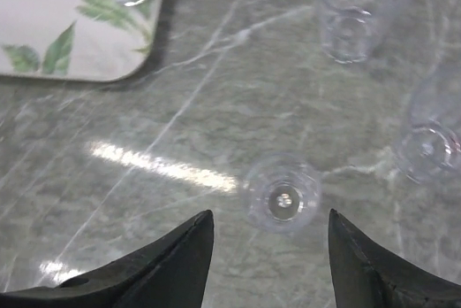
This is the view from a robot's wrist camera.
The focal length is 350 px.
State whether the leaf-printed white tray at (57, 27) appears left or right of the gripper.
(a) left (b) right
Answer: a
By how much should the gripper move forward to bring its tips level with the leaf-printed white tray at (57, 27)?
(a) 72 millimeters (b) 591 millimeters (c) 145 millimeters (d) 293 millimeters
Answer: d
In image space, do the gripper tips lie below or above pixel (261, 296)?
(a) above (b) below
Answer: a
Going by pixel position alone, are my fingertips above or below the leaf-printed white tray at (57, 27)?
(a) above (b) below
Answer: b
